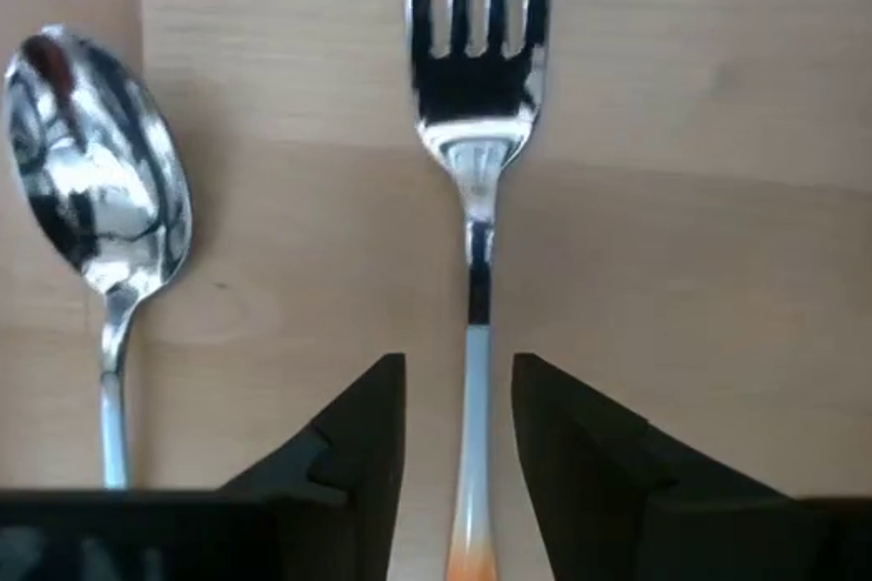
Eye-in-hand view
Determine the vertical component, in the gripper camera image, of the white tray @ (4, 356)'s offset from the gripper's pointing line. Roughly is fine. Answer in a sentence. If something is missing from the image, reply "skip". skip
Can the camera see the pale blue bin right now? no
